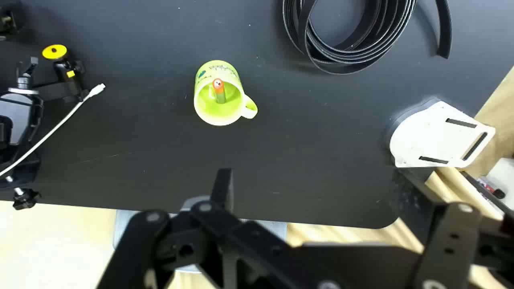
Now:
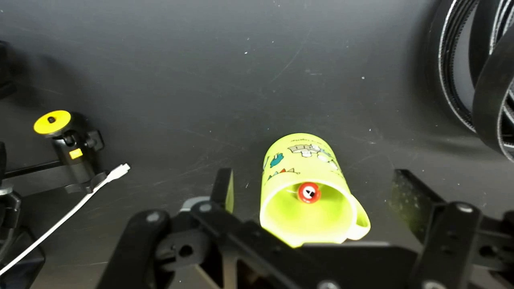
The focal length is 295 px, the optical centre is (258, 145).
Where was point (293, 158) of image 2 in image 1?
[210, 71]
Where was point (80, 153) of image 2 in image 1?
[73, 74]
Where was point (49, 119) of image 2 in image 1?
[52, 49]
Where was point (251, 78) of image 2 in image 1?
[183, 25]
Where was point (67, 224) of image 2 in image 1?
[58, 132]
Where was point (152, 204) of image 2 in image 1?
[122, 113]
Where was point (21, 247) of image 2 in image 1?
[24, 150]
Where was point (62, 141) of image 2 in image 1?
[61, 65]
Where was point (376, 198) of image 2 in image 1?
[265, 101]
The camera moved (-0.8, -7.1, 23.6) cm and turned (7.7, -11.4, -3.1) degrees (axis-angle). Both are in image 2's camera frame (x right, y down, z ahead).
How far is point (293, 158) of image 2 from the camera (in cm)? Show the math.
Same point in image 1: (210, 71)
Lens distortion: small
With the camera's turn undone = (210, 71) rotated by (-7.7, 11.4, 3.1) degrees = (272, 112)
Shift in y = 112 - 158 = -46 px
Pixels from centre = 112 - 145 = -33 px
Depth = (focal length * move down - pixels from centre * move ahead) / shift = (295 * (-7.1) - (-33) * 23.6) / (-46) = (-2094.5 - (-778.8)) / (-46) = -1315.7 / (-46) = 28.6 cm
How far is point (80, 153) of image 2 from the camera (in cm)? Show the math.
Same point in image 1: (73, 74)
Lens distortion: small
With the camera's turn undone = (73, 74) rotated by (-7.7, 11.4, 3.1) degrees = (152, 112)
Shift in x = 152 - 80 = 72 px
Pixels from centre = 152 - 258 = -106 px
Depth = (focal length * move right - pixels from centre * move ahead) / shift = (295 * (-0.8) - (-106) * 23.6) / 72 = (-236 - (-2501.6)) / 72 = 2265.6 / 72 = 31.5 cm
